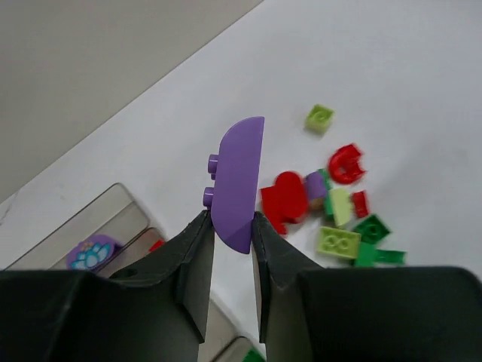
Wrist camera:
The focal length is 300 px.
Would a 0.5 inches slot accommodate the green brick at (339, 243) widthwise? Answer yes or no.
No.

Would a 1.4 inches slot accommodate the purple lego at (233, 169) widthwise? Answer yes or no.
Yes.

what's the real distance the purple lego at (233, 169) to the green brick at (339, 243)
The distance is about 10.6 inches.

What's the real length of the purple lego at (233, 169), longest dimension?
I'd put the purple lego at (233, 169) at 2.2 inches.

How long is the green brick at (339, 243) please?
1.8 inches end to end.

